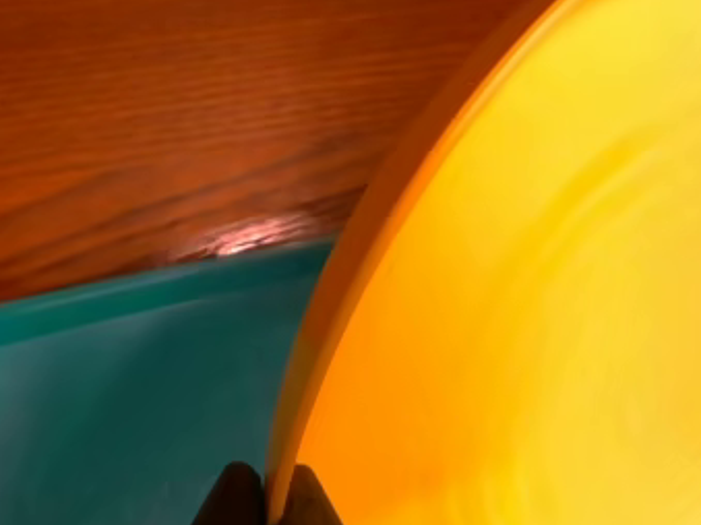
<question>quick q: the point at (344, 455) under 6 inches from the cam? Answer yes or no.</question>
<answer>Yes.</answer>
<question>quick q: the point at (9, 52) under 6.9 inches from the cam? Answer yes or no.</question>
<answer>No.</answer>
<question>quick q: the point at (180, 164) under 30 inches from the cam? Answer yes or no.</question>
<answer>Yes.</answer>
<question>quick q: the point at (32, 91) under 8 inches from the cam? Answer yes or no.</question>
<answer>No.</answer>
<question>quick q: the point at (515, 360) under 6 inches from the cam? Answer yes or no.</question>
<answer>Yes.</answer>
